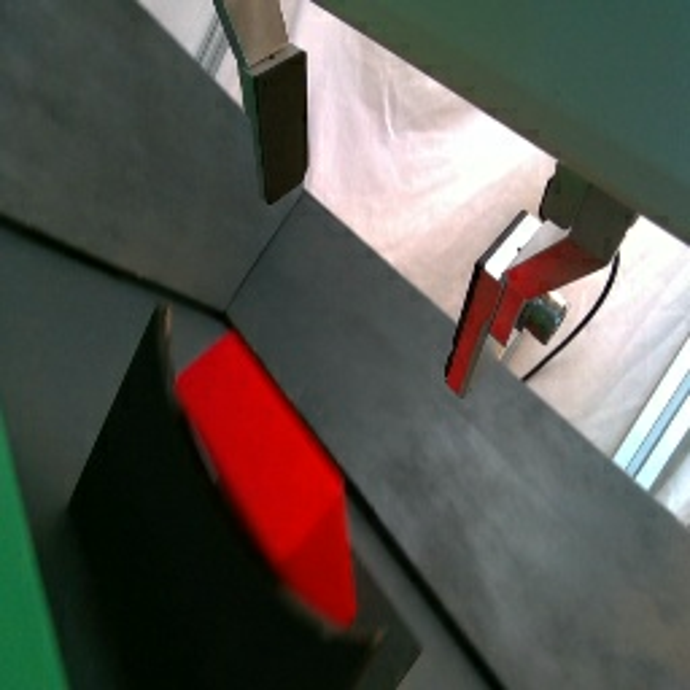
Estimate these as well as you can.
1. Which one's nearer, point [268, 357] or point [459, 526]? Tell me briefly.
It looks like point [459, 526] is nearer.
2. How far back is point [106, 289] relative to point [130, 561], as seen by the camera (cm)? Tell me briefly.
Approximately 18.8 cm.
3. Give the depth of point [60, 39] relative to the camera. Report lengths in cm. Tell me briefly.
Around 33.6 cm.
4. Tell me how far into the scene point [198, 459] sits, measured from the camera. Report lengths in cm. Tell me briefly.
It's about 14.1 cm away.
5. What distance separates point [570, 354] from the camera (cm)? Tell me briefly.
50.4 cm or so.
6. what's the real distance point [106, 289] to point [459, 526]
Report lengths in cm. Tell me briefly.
It comes to 31.8 cm.
